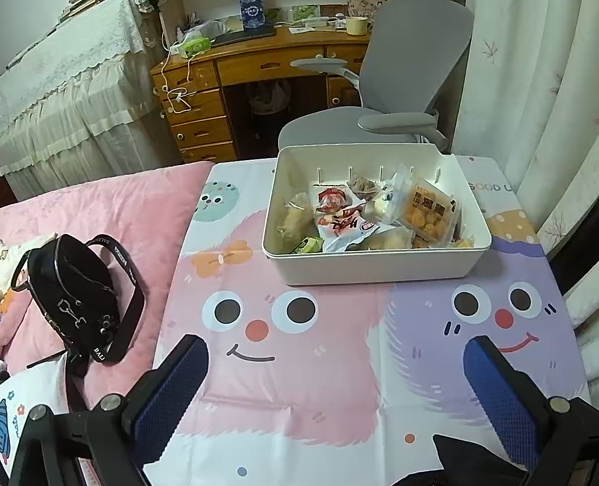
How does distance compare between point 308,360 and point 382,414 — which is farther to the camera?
point 308,360

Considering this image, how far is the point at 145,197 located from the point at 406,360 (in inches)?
32.49

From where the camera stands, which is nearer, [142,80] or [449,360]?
[449,360]

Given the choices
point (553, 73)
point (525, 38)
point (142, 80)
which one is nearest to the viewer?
point (553, 73)

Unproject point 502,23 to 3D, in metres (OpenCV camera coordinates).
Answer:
(0.411, -0.479, 0.414)

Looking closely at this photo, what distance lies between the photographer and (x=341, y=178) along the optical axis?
0.58 meters

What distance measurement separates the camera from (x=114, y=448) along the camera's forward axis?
0.175ft

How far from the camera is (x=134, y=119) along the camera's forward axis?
127.9 centimetres

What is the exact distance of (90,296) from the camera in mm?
558

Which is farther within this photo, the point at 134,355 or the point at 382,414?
the point at 134,355

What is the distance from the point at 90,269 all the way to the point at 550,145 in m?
0.98

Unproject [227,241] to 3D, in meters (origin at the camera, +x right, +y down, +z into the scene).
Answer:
(-0.128, -0.003, 0.532)

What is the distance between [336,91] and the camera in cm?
127.4

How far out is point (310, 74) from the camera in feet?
3.99

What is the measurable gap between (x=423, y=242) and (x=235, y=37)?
140.4 cm

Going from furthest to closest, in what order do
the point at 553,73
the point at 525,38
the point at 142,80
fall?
the point at 142,80 → the point at 525,38 → the point at 553,73

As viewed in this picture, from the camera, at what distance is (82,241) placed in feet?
2.54

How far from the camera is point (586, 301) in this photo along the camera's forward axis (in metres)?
0.30

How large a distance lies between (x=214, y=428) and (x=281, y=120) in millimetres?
1708

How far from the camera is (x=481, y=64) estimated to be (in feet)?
1.76

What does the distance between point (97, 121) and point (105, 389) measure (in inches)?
53.49

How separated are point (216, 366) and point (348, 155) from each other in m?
0.41

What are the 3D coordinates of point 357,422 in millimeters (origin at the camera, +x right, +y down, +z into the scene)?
(66, 219, 322)
